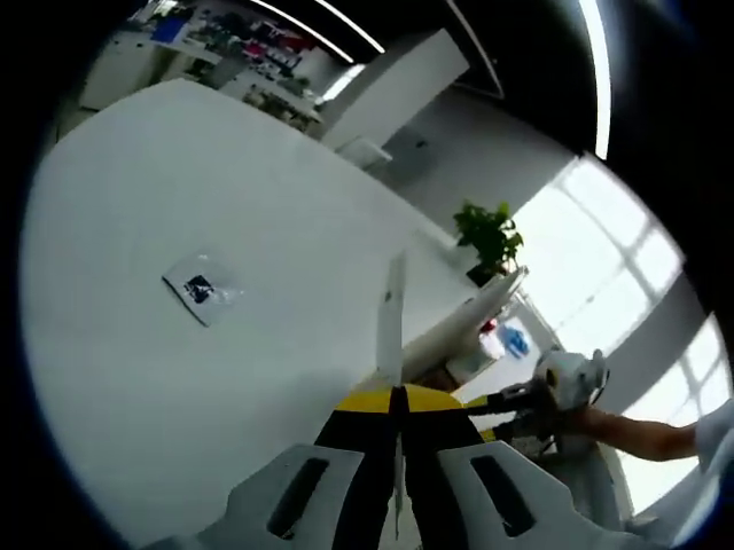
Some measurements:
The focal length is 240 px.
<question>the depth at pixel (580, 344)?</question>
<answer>It's about 173.0 centimetres away.</answer>
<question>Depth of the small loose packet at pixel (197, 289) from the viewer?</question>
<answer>15.6 centimetres or so.</answer>
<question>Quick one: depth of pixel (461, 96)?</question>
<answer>I'd estimate 259.7 centimetres.</answer>
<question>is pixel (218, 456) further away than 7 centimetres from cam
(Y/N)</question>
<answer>Y</answer>
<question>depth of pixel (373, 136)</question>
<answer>Pixel (373, 136) sits about 242.3 centimetres away.</answer>
